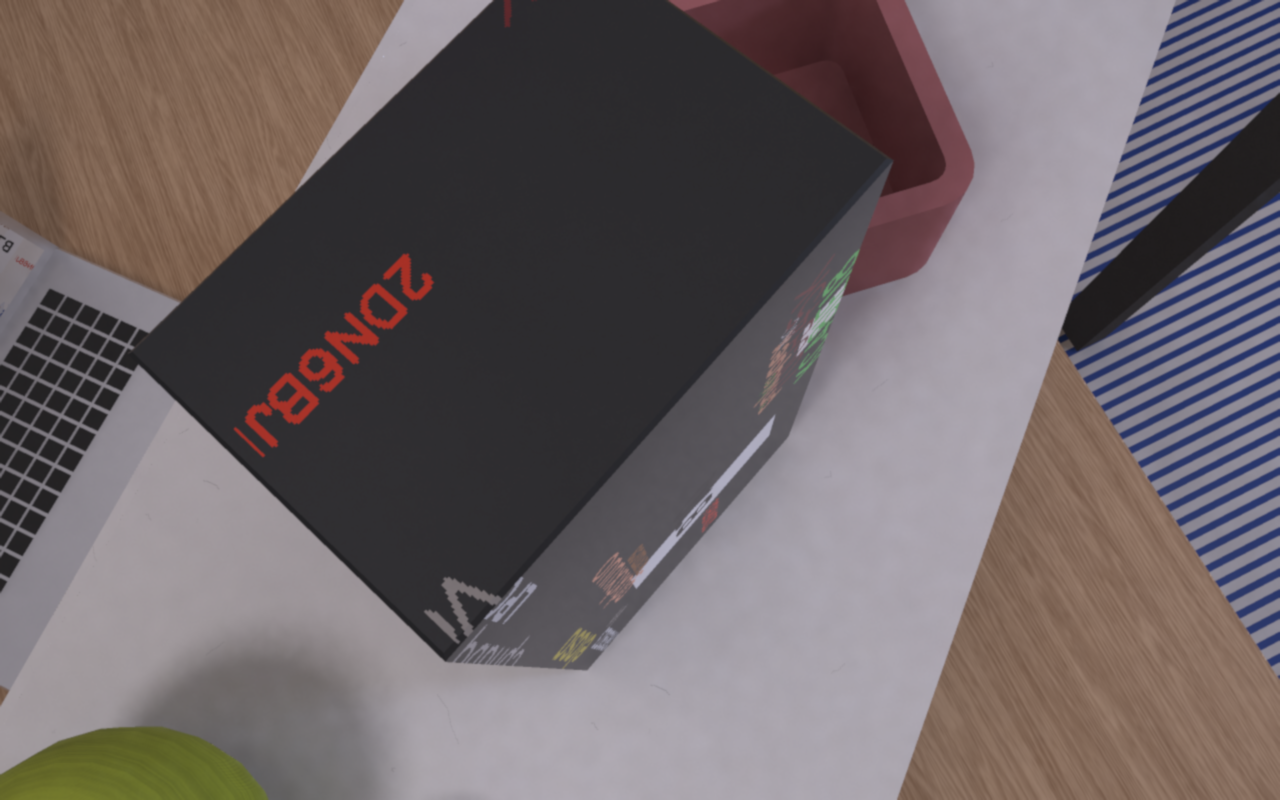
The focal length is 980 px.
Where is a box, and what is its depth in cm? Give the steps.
Position in the image: (533, 321)
Edge pixels: (325, 545), (777, 78)
Span in the image = √((777 - 325)² + (545 - 78)²) = 650 px
Physical span ≈ 9.4 cm
Distance = focal length · physical span / span in the image = 980 · 9.4 / 650 = 14.2 cm
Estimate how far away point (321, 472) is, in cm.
13.5
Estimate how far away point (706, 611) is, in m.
0.297
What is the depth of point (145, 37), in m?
0.944
